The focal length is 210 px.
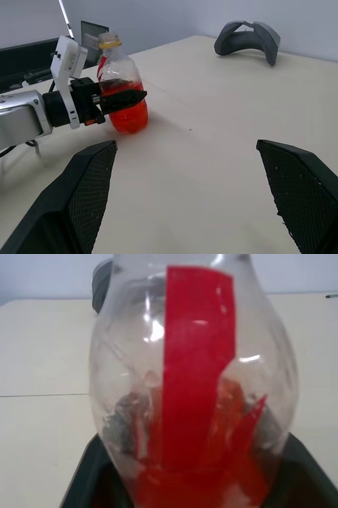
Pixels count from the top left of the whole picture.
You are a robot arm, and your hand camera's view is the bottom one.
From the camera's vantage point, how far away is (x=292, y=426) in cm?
18.8

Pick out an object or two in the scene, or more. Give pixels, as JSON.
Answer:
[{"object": "bottle", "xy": [131, 359]}]

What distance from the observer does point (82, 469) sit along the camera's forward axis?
62 mm
